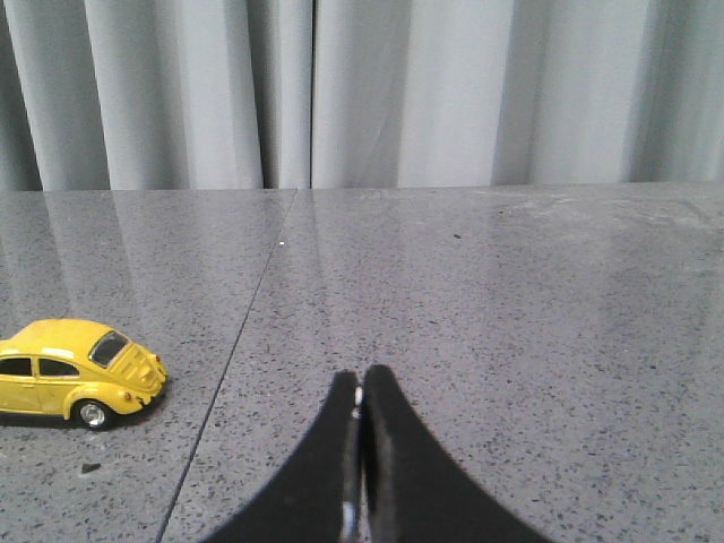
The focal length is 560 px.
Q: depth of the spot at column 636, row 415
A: 0.274 m.
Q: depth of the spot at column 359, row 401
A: 0.097 m.
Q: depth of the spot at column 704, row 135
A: 0.690 m.
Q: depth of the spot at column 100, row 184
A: 0.744 m.
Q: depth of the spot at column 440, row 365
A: 0.315 m.
